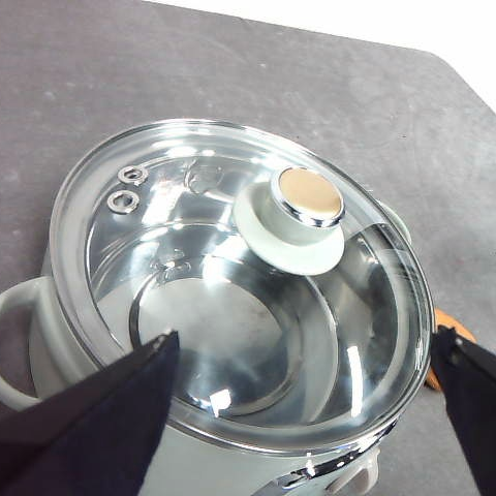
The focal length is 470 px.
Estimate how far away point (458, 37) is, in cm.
112.3
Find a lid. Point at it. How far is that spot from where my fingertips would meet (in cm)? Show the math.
Where the fingertips would meet: at (306, 343), depth ≈ 13.3 cm
Lid: at (242, 279), depth ≈ 38.3 cm
Forward = object depth - fingertip depth = 38.3 - 13.3 = 25.0 cm
Right of the fingertips ≈ -5.2 cm
Down from the fingertips ≈ -0.2 cm
Distance = √(forward² + right² + down²) = √(25.0² + (-5.2)² + (-0.2)²) = 25.5 cm
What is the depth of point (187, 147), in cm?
33.2
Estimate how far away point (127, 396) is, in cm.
9.9
